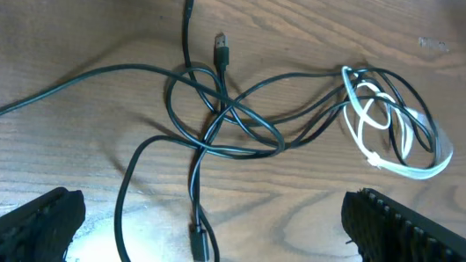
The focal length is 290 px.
Question: What is the Euclidean distance from the gripper fingertips to the small plug located at (222, 47)? A rough figure will do. Spell it out.
Answer: two hundred sixteen millimetres

